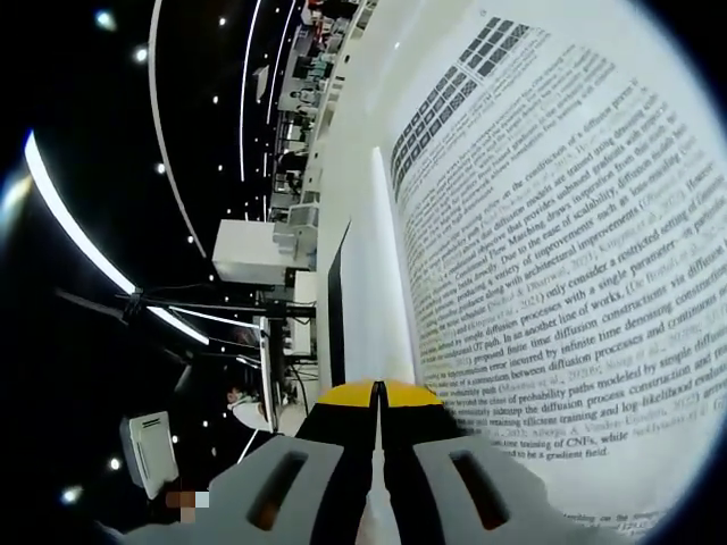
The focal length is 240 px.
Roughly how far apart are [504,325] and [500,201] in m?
0.04

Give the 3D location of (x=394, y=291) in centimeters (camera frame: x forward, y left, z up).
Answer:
(13.2, -1.2, -0.7)

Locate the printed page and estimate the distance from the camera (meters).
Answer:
(534,260), 0.054 meters

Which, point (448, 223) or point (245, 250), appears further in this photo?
point (245, 250)

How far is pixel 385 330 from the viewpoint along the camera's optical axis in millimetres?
148

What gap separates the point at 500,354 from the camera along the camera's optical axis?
0.06 m

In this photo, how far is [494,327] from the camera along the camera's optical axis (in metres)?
0.07

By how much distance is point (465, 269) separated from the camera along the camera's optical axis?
81 millimetres

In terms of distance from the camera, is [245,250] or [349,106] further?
[245,250]

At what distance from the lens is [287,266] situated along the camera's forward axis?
13.126 ft

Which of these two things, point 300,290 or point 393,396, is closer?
point 393,396

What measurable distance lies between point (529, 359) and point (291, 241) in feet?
12.87

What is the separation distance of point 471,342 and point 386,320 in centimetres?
7.6

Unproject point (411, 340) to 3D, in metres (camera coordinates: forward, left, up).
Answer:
(0.112, -0.019, -0.030)

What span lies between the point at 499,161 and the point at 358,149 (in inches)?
11.21

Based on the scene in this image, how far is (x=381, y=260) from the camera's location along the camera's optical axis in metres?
0.16

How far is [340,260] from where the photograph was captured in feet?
1.12

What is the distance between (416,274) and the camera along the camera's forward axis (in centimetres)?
11.2
